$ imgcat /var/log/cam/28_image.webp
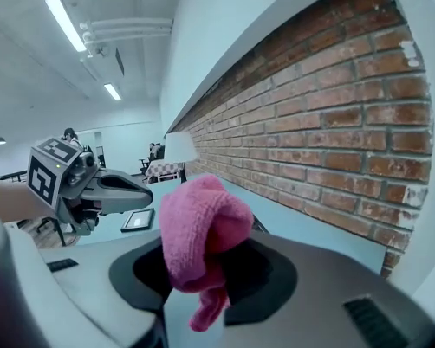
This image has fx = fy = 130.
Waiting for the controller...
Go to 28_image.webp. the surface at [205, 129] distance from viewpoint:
43.9 inches
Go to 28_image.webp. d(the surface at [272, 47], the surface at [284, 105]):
9.4 inches
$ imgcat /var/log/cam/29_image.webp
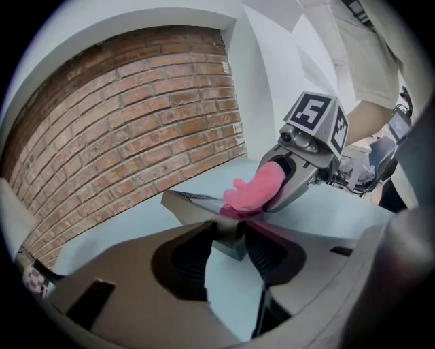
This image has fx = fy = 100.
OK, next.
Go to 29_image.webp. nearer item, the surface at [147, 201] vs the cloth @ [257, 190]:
The cloth @ [257, 190]
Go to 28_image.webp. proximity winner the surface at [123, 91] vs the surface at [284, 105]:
The surface at [284, 105]
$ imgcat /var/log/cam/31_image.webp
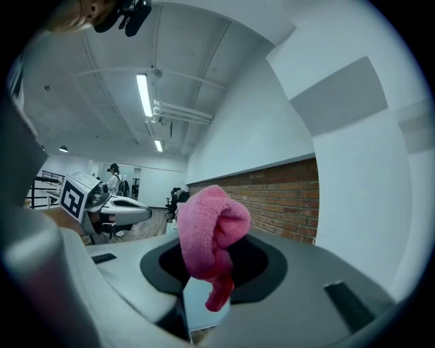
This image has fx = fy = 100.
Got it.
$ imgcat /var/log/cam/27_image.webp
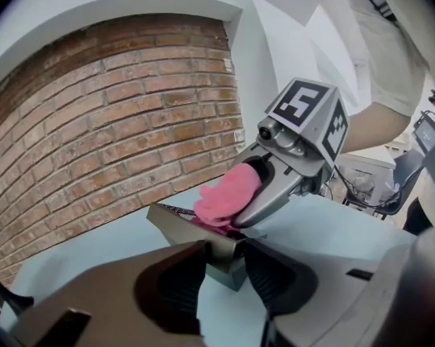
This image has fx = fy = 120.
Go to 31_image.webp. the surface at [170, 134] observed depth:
110.3 inches
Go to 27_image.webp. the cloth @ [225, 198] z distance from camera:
4.9 inches
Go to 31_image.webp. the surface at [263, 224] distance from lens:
31.8 inches
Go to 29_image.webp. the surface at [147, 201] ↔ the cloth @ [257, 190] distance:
16.6 inches
